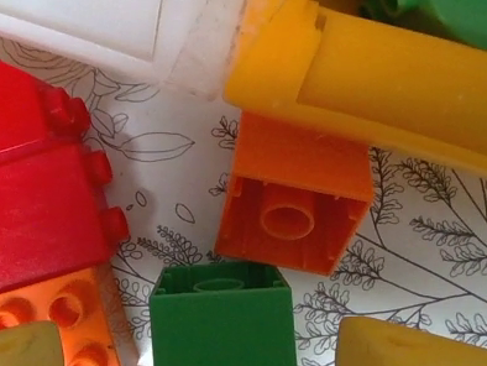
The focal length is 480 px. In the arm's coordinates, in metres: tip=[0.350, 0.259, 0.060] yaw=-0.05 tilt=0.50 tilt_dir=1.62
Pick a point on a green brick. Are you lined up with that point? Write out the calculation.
Green brick: at (225, 356)
Where the gripper would land: (202, 324)
Error right in the picture ≈ 0.004 m
Error up in the picture ≈ -0.008 m
Picture right, in the arm's axes = (cos(yaw), sin(yaw)) = (cos(-0.05), sin(-0.05)) = (0.999, -0.050)
Picture up, in the arm's axes = (-sin(yaw), cos(yaw)) = (0.050, 0.999)
Move = error right × picture right + error up × picture up = 0.004 × (0.999, -0.050) + (-0.008) × (0.050, 0.999) = (0.004, -0.008) m
New position = tip + move = (0.350, 0.259) + (0.004, -0.008) = (0.354, 0.251) m
Distance to move = √(0.004² + (-0.008)²) = 0.009 m
Lined up (within 0.02 m)? 0.009 < 0.02, so yes
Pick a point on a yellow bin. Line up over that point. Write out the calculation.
Yellow bin: at (388, 72)
Where the gripper would land: (202, 324)
Error right in the picture ≈ 0.038 m
Error up in the picture ≈ 0.051 m
Picture right, in the arm's axes = (cos(yaw), sin(yaw)) = (cos(-0.05), sin(-0.05)) = (0.999, -0.050)
Picture up, in the arm's axes = (-sin(yaw), cos(yaw)) = (0.050, 0.999)
Move = error right × picture right + error up × picture up = 0.038 × (0.999, -0.050) + 0.051 × (0.050, 0.999) = (0.041, 0.049) m
New position = tip + move = (0.350, 0.259) + (0.041, 0.049) = (0.391, 0.308) m
Distance to move = √(0.041² + 0.049²) = 0.064 m
Lined up before moving (within 0.02 m)? 0.064 ≥ 0.02, so no
